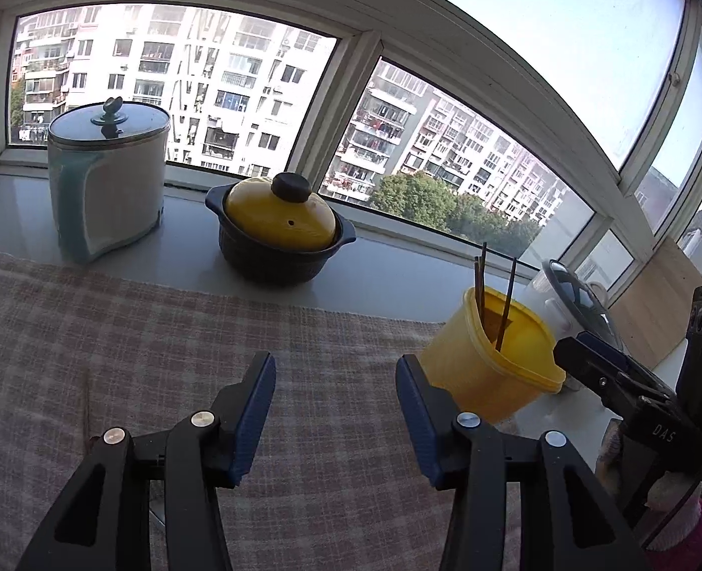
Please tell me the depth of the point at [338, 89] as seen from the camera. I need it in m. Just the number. 0.388
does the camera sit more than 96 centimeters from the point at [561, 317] Nope.
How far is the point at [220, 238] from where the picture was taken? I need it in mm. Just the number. 366
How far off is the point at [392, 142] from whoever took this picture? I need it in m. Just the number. 0.515
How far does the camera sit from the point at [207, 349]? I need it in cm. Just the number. 28.0
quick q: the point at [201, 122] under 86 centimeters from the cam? Yep.
